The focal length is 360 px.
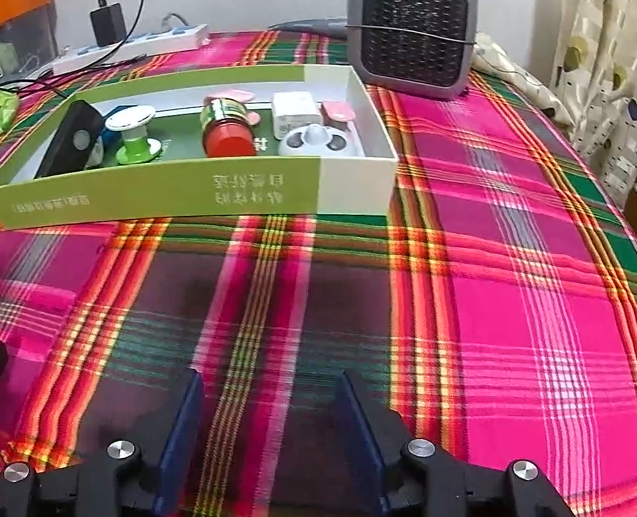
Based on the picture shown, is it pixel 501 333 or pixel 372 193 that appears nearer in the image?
pixel 501 333

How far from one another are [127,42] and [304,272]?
0.492m

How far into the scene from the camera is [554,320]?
0.496 feet

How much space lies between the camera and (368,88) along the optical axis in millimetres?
314

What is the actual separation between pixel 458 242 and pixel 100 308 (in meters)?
0.178

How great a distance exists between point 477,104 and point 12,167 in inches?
16.19

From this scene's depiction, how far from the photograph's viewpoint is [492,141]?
0.883ft

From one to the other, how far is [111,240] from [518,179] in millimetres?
267

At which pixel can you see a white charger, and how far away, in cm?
(296, 114), 22.4 cm

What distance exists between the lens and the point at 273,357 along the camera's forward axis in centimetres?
13.3

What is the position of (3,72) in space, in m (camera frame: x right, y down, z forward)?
(-0.574, -0.383, 0.427)

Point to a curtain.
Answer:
(636, 40)

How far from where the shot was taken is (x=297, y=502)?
0.097m

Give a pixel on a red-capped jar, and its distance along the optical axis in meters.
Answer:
(226, 128), 0.187 meters

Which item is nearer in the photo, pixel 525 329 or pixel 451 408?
pixel 451 408

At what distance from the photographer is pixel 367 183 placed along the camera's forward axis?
174 millimetres

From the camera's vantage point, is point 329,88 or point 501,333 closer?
point 501,333

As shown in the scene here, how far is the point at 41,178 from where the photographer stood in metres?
0.149

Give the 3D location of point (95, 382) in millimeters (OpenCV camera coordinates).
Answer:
(-87, 48, 117)

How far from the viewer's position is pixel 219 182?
0.166 meters

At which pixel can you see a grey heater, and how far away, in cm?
[411,34], 27.0 cm
